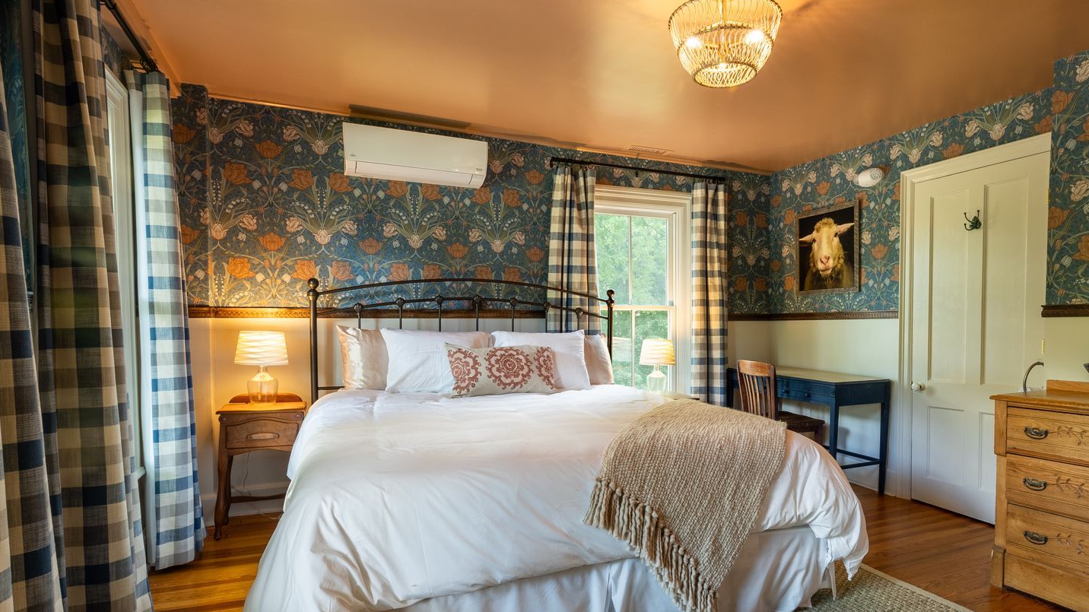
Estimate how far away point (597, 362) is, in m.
4.09
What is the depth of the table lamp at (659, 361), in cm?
464.5
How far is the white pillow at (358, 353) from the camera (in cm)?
364.8
